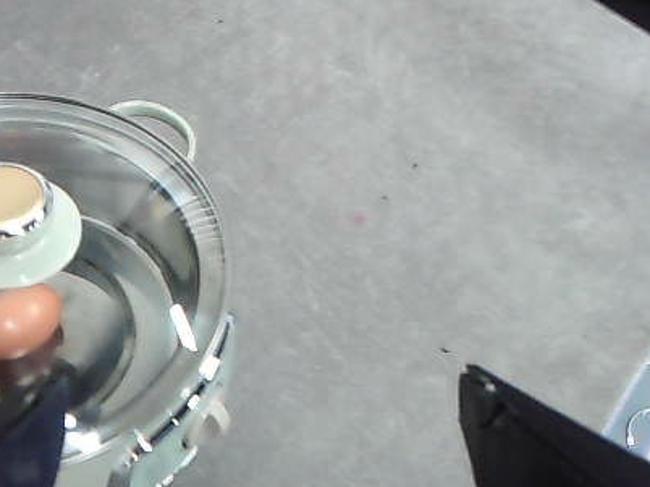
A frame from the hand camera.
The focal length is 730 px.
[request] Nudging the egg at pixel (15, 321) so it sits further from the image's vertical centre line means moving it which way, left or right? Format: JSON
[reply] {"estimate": "left"}
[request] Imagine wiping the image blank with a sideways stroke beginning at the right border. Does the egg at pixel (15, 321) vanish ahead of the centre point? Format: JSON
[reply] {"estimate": "no"}
